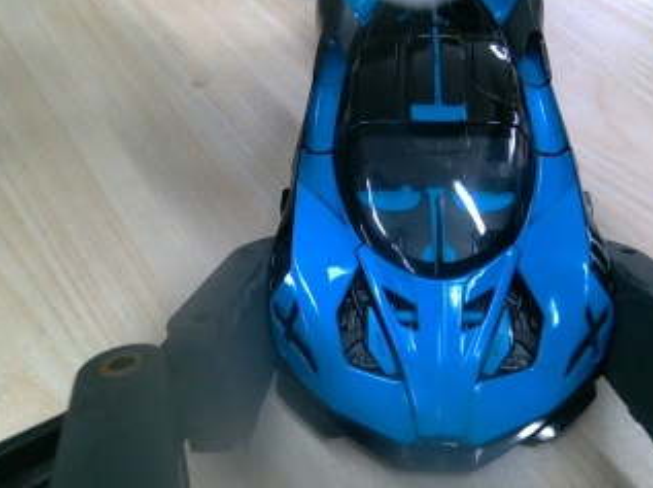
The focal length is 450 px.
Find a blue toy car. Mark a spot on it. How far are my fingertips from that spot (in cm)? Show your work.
Where the fingertips would meet: pixel (428, 266), depth ≈ 11.2 cm
Blue toy car: pixel (443, 309), depth ≈ 8.5 cm
Forward = object depth - fingertip depth = 8.5 - 11.2 = -2.7 cm
Right of the fingertips ≈ 0.1 cm
Down from the fingertips ≈ 0.7 cm
Distance = √(forward² + right² + down²) = √((-2.7)² + 0.1² + 0.7²) = 2.8 cm
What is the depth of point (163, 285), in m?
0.111
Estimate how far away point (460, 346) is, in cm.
8.3
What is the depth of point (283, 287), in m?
0.077
